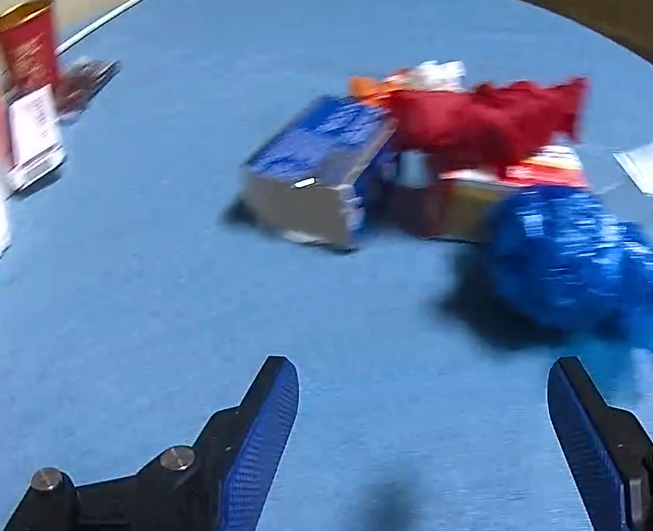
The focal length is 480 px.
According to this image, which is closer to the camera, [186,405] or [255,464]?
[255,464]

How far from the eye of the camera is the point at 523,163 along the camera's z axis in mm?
237

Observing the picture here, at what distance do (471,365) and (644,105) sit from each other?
40.3cm

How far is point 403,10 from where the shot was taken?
52.7cm

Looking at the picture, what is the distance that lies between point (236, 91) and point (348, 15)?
220 millimetres

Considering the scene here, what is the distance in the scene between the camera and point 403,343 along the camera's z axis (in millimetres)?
222

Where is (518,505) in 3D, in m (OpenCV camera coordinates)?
(0.075, 0.102, 0.167)

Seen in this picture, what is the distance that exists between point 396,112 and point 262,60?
0.767 feet

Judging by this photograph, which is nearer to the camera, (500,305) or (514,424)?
(514,424)

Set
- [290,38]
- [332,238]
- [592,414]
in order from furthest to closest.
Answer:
[290,38] → [332,238] → [592,414]

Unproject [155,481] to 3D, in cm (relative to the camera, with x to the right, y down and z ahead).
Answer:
(-3.2, 3.8, 7.4)

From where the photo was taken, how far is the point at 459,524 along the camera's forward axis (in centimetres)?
16.4

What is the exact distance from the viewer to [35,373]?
0.669ft

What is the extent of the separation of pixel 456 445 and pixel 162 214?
0.209m

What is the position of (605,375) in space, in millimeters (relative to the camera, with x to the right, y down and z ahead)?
(138, 58, 204)

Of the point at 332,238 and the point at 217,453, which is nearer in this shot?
the point at 217,453

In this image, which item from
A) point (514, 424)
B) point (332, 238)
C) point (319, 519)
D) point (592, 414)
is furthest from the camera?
point (332, 238)

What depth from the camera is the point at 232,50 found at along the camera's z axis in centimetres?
43.1

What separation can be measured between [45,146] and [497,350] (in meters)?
0.328

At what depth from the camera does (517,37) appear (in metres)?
0.497

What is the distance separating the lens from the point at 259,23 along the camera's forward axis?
47.9 centimetres

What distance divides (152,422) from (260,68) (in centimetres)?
32.2

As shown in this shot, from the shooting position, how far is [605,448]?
0.236 feet
